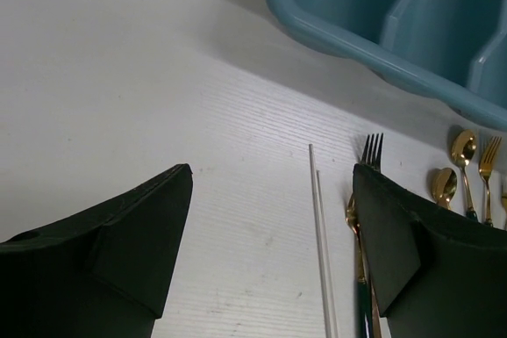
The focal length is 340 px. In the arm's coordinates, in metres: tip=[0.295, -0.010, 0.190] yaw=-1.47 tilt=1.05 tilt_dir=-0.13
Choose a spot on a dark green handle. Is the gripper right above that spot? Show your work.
Dark green handle: pixel (363, 291)
Where the gripper would land: (206, 172)
Gap right in the image ≈ 0.169 m
Gap up in the image ≈ -0.128 m
Image right, in the arm's axes = (cos(yaw), sin(yaw)) = (cos(-1.47), sin(-1.47)) = (0.101, -0.995)
Image up, in the arm's axes = (-sin(yaw), cos(yaw)) = (0.995, 0.101)
Move = gap right * image right + gap up * image up = 0.169 * (0.101, -0.995) + (-0.128) * (0.995, 0.101) = (-0.110, -0.181) m
Target = tip + move = (0.295, -0.010) + (-0.110, -0.181) = (0.185, -0.191) m
Distance to move = sqrt((-0.110)^2 + (-0.181)^2) = 0.212 m
Lined up (within 0.02 m)? 0.212 >= 0.02, so no
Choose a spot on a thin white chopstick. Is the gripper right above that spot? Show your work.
Thin white chopstick: pixel (330, 320)
Where the gripper would land: (206, 172)
Gap right in the image ≈ 0.129 m
Gap up in the image ≈ -0.153 m
Image right, in the arm's axes = (cos(yaw), sin(yaw)) = (cos(-1.47), sin(-1.47)) = (0.101, -0.995)
Image up, in the arm's axes = (-sin(yaw), cos(yaw)) = (0.995, 0.101)
Move = gap right * image right + gap up * image up = 0.129 * (0.101, -0.995) + (-0.153) * (0.995, 0.101) = (-0.139, -0.144) m
Target = tip + move = (0.295, -0.010) + (-0.139, -0.144) = (0.156, -0.154) m
Distance to move = sqrt((-0.139)^2 + (-0.144)^2) = 0.200 m
Lined up (within 0.02 m)? 0.200 >= 0.02, so no
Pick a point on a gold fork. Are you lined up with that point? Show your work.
Gold fork: pixel (489, 154)
Where the gripper would land: (206, 172)
Gap right in the image ≈ 0.369 m
Gap up in the image ≈ 0.020 m
Image right, in the arm's axes = (cos(yaw), sin(yaw)) = (cos(-1.47), sin(-1.47)) = (0.101, -0.995)
Image up, in the arm's axes = (-sin(yaw), cos(yaw)) = (0.995, 0.101)
Move = gap right * image right + gap up * image up = 0.369 * (0.101, -0.995) + 0.020 * (0.995, 0.101) = (0.057, -0.365) m
Target = tip + move = (0.295, -0.010) + (0.057, -0.365) = (0.352, -0.375) m
Distance to move = sqrt(0.057^2 + (-0.365)^2) = 0.369 m
Lined up (within 0.02 m)? 0.369 >= 0.02, so no
